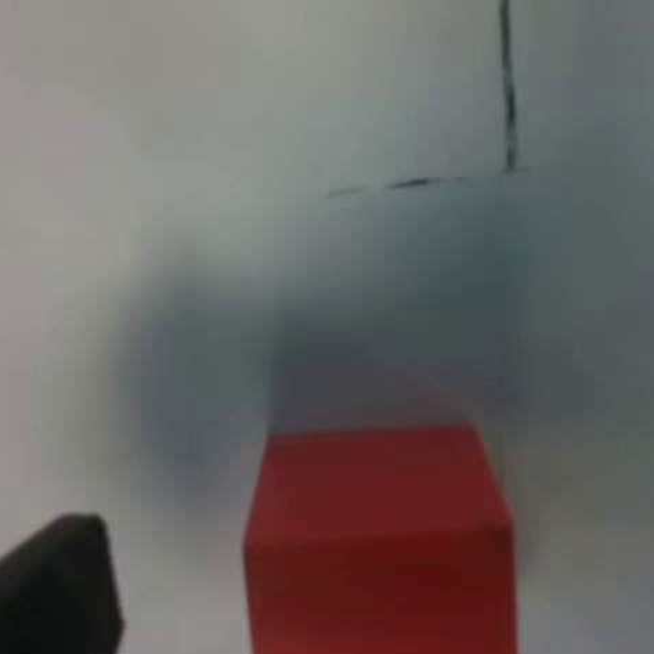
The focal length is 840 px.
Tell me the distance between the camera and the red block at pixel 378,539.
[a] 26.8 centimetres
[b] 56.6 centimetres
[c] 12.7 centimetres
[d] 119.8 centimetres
c

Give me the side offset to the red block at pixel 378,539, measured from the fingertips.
Left by 0.5 centimetres.

